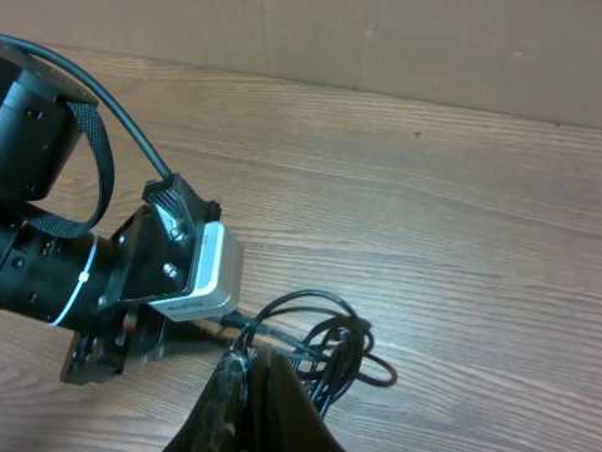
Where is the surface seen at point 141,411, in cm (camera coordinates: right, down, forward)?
(-19.9, 23.1, 49.0)

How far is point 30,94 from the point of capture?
0.543 ft

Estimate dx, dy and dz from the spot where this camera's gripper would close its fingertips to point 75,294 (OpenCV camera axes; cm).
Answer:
(-11.4, 0.3, 11.7)

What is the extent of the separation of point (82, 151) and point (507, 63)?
0.642 m

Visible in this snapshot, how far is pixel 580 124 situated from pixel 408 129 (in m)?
0.246

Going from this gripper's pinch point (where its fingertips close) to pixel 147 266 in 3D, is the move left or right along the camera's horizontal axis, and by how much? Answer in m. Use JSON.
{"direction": "left", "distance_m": 0.073}

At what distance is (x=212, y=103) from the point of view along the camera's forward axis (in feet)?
2.179

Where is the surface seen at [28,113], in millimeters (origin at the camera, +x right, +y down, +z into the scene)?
(-121, -50, 169)

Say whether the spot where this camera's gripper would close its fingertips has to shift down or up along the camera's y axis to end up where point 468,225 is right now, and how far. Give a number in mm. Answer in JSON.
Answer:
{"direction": "up", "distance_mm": 35}

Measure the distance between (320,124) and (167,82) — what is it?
28.0cm

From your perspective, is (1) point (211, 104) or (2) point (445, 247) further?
(1) point (211, 104)

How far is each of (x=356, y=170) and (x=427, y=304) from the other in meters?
0.212

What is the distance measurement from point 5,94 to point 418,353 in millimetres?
490

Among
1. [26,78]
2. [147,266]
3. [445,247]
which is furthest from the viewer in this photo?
[445,247]

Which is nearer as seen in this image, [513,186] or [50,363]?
[50,363]

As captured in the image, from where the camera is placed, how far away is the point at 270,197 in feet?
1.957

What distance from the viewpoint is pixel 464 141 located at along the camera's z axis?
625 mm

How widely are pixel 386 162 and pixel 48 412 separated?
57.1 centimetres

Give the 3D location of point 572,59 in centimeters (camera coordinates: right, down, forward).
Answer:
(33.8, -20.8, 53.5)

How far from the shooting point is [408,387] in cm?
49.8

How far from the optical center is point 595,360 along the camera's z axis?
1.663ft

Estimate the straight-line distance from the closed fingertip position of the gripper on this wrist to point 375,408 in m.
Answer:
0.445

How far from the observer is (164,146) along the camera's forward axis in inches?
25.02

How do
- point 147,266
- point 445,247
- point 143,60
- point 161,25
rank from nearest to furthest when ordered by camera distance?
point 147,266 < point 445,247 < point 161,25 < point 143,60

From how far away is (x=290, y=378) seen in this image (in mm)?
78

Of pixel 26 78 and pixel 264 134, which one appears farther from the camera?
pixel 264 134

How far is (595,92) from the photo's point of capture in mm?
572
